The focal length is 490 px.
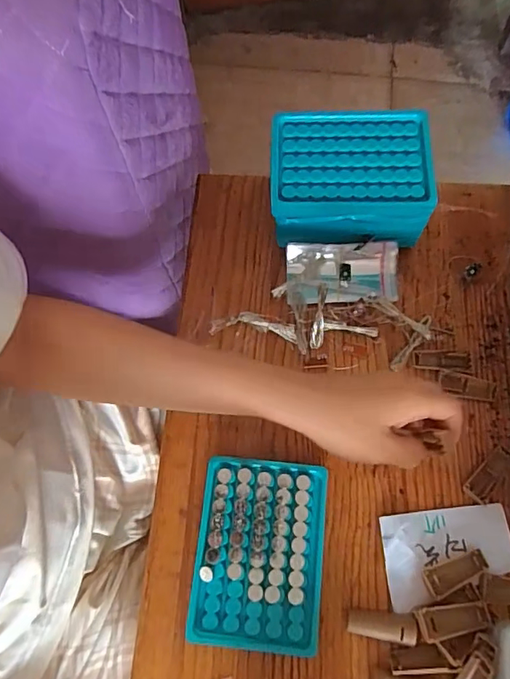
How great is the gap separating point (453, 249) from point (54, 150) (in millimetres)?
350

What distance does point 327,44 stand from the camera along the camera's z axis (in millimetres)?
1201

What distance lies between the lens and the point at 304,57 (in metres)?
1.188

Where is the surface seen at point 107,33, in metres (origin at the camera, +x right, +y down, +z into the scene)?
(-0.090, -0.186, 0.295)

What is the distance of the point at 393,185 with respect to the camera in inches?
15.47

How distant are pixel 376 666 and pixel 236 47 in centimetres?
130.2

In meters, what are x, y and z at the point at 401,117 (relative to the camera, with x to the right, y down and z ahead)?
(0.124, -0.188, 0.409)

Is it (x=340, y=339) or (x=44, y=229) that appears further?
(x=340, y=339)

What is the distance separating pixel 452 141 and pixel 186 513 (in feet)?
3.277

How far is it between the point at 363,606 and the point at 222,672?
4.52 inches

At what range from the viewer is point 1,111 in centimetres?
30.0

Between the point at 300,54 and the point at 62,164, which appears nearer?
the point at 62,164

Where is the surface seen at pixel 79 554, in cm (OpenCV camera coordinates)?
(-14.4, 17.6, 40.2)

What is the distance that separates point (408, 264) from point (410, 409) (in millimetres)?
185

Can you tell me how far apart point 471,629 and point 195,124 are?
0.524 meters

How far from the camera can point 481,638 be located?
0.338m

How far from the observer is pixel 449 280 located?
1.474 ft

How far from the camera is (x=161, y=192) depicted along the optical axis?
434mm

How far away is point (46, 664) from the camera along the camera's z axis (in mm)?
380

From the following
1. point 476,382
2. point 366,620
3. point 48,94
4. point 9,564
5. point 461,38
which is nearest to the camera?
point 48,94

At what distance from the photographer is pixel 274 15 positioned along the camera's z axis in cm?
124.7

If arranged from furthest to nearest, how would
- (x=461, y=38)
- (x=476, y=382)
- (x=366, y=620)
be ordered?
(x=461, y=38)
(x=476, y=382)
(x=366, y=620)
